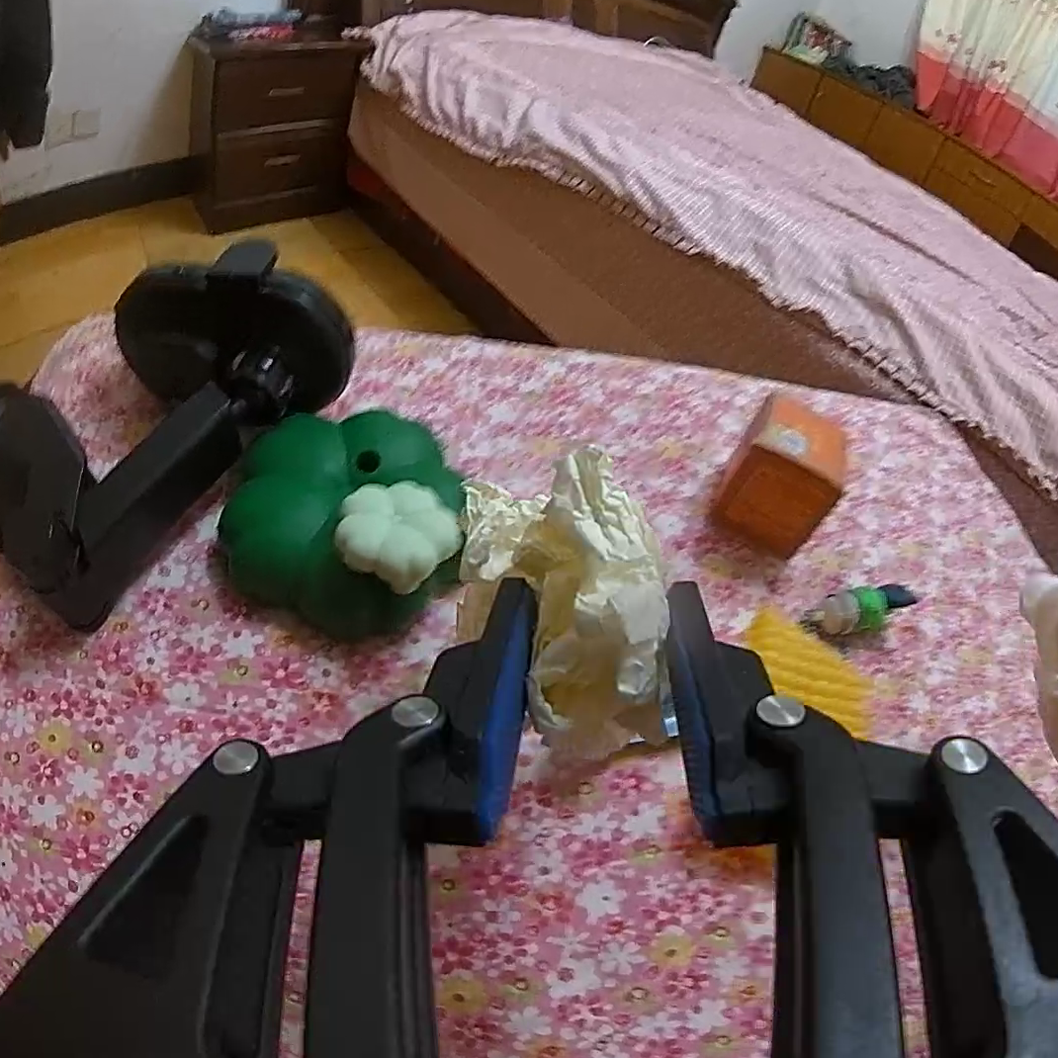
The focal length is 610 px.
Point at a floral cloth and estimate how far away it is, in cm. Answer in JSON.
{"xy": [605, 940], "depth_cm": 12.7}
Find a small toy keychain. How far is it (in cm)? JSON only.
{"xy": [852, 610], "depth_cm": 23.0}
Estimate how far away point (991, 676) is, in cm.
23.7
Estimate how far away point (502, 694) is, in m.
0.082
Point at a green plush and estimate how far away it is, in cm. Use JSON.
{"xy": [304, 468], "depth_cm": 19.0}
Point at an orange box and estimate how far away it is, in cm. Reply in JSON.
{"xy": [781, 485], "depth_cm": 24.0}
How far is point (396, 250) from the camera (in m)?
1.440
